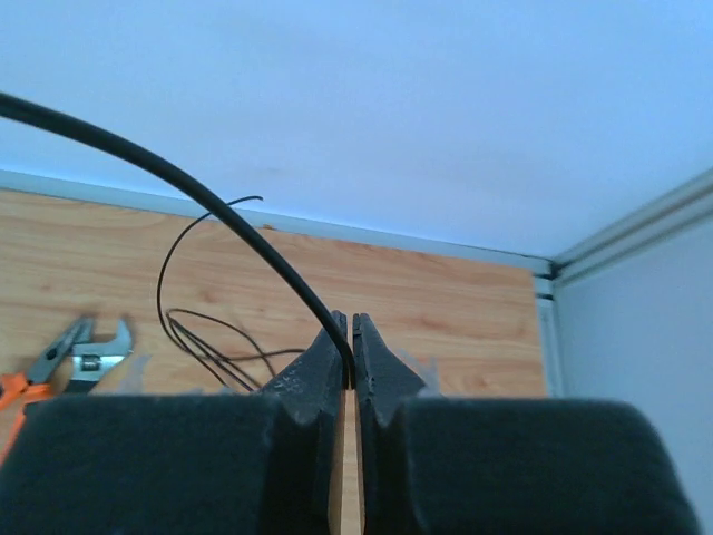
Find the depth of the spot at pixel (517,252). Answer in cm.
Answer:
58.3
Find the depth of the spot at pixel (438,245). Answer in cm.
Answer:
55.1
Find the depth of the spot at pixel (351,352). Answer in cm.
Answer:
10.7
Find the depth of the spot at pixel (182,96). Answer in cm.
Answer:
34.6
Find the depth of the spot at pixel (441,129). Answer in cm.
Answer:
37.2
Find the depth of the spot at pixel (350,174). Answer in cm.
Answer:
43.6
